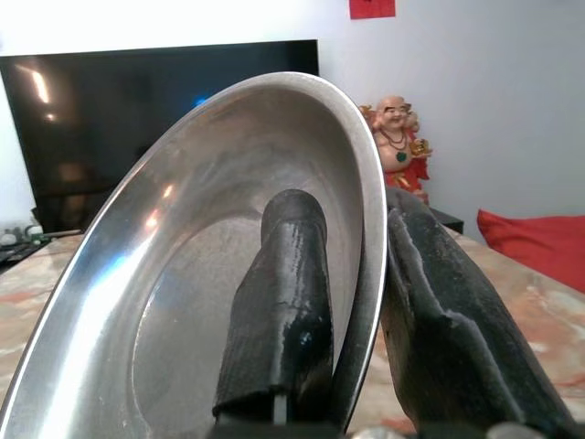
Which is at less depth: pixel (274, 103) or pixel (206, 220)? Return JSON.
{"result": "pixel (274, 103)"}
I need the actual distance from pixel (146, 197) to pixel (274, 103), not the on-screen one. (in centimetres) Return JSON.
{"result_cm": 10.2}
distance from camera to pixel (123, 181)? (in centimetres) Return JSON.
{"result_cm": 20.6}
